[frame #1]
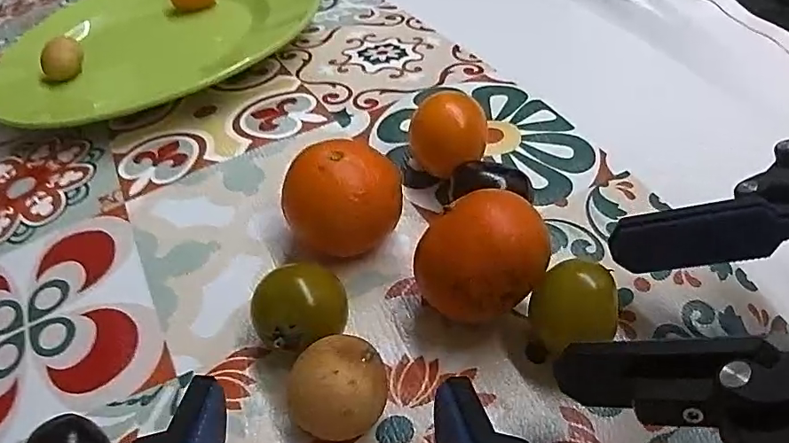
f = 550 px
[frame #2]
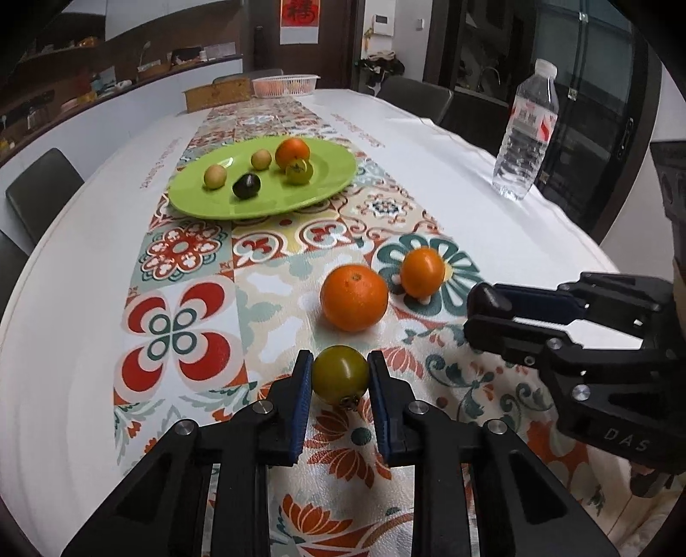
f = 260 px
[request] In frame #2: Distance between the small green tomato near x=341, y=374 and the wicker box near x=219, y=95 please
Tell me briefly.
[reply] About 40.7 inches apart.
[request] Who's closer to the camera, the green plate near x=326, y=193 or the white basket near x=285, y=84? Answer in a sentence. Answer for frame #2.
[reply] The closer one is the green plate.
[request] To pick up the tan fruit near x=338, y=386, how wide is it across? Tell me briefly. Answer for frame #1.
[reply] 1.0 inches wide.
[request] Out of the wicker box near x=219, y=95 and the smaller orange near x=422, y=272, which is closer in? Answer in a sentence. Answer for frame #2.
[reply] That would be the smaller orange.
